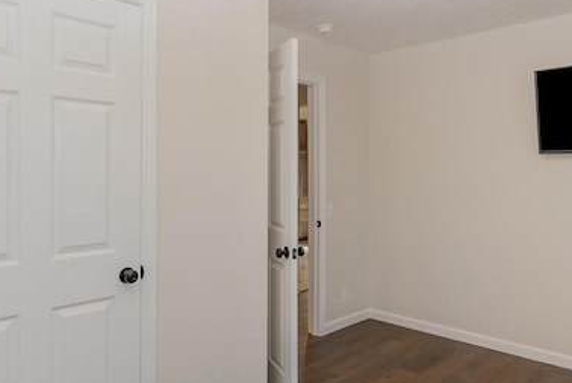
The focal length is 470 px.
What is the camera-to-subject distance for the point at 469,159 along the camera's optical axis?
3.70 meters

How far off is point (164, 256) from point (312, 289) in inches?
82.9

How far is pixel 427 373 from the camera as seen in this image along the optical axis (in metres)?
3.22

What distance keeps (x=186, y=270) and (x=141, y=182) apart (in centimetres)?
48

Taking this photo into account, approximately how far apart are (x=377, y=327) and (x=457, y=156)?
1.65 m

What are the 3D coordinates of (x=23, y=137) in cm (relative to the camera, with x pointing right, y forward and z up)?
(-95, 171, 20)

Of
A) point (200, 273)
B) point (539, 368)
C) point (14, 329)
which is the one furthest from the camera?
point (539, 368)

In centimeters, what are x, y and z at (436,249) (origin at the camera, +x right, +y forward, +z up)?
(128, 394, -48)

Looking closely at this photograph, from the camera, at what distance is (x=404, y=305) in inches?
165

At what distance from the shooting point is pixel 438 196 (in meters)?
3.91

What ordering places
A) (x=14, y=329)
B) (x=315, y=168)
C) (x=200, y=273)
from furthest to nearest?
(x=315, y=168) → (x=200, y=273) → (x=14, y=329)

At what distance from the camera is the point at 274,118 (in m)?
2.74

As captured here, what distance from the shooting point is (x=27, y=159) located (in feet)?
5.66

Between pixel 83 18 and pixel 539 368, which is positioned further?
pixel 539 368

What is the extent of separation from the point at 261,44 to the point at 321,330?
8.12 feet

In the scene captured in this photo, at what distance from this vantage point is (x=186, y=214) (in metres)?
2.21

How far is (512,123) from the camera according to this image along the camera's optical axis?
11.3 ft

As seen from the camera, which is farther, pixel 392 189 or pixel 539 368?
pixel 392 189

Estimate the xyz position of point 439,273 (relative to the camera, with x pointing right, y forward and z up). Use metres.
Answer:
(1.30, 3.93, -0.69)

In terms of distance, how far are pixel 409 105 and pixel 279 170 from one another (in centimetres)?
186

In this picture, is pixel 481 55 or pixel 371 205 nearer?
pixel 481 55

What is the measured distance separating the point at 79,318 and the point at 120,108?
864mm

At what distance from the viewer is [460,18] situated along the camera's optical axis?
10.6 feet
